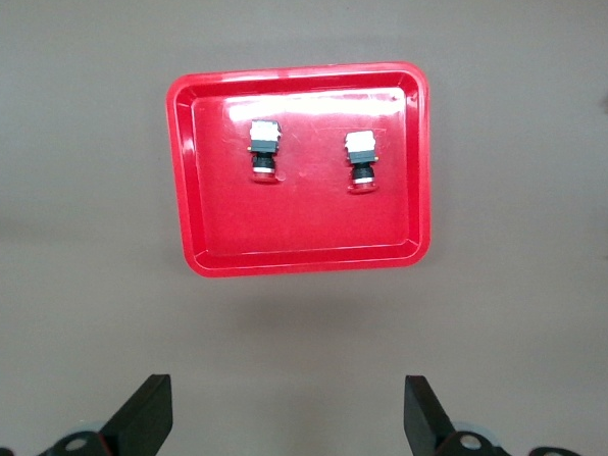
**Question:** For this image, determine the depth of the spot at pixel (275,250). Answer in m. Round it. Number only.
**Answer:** 0.56

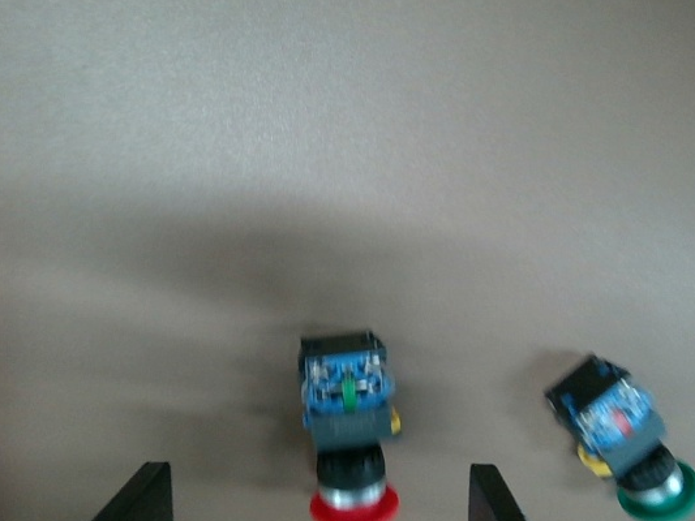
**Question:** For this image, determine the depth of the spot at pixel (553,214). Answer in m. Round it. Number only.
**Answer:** 0.23

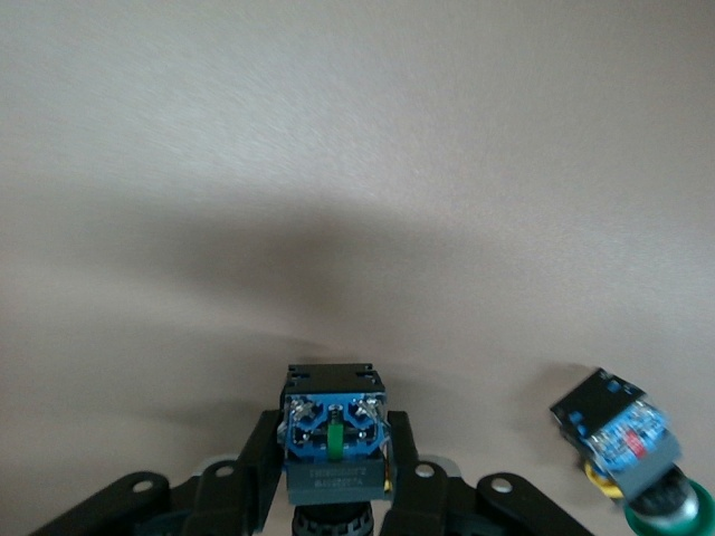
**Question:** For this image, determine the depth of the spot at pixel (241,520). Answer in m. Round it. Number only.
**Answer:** 0.09

